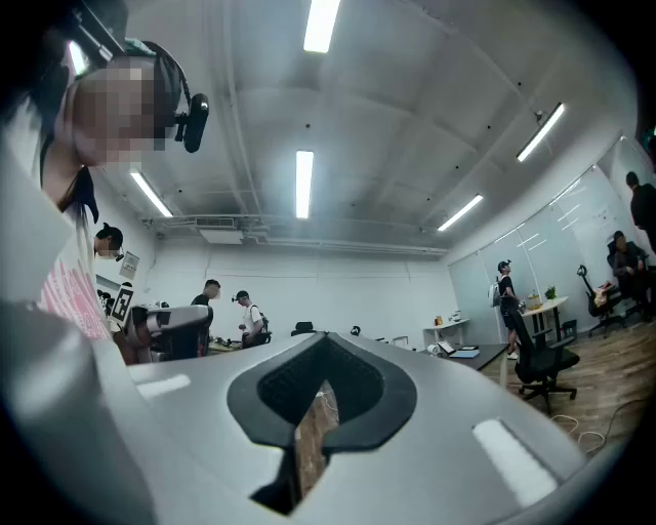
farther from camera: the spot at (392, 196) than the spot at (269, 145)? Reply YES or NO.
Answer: YES
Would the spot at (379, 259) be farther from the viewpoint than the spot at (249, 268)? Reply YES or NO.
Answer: YES
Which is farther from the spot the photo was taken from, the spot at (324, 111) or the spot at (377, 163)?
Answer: spot at (377, 163)
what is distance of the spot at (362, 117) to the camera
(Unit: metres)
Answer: 1.87
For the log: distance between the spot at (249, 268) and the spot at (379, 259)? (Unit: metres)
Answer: 3.26
